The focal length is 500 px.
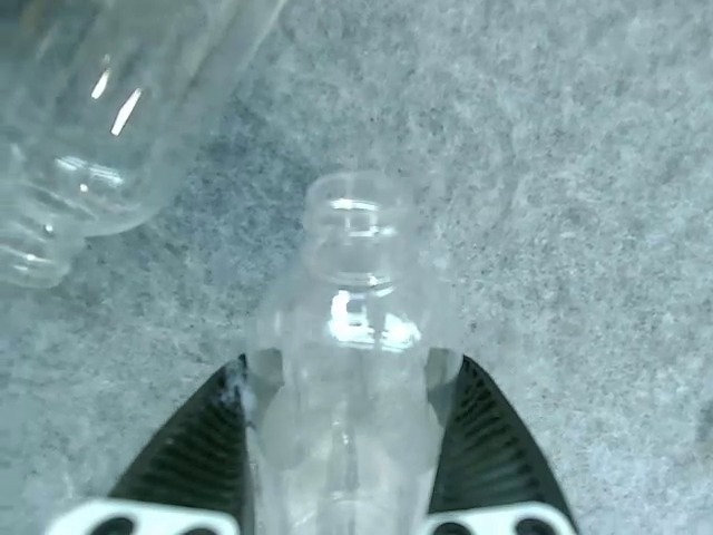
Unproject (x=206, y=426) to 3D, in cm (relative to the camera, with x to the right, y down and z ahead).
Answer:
(-3.1, 3.0, 9.5)

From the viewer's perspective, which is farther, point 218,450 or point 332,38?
point 332,38

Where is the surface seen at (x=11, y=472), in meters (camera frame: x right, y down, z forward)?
(-0.102, 0.058, 0.142)

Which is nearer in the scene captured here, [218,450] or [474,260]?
[218,450]

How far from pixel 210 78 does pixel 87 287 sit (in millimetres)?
65

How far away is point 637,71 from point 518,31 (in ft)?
0.13

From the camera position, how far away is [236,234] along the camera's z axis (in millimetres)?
141

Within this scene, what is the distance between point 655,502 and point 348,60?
179mm

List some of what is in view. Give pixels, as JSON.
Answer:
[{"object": "clear bottle", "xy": [351, 379]}]

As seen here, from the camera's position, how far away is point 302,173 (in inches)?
5.53

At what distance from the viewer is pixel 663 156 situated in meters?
0.16

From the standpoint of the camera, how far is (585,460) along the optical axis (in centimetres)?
16.9

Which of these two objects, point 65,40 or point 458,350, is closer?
point 65,40

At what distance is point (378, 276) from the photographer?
13.6 cm

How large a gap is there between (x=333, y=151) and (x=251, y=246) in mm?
36

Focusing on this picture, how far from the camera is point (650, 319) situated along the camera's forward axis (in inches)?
6.47

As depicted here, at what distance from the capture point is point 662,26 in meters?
0.15

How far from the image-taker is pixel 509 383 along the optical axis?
16.1 cm
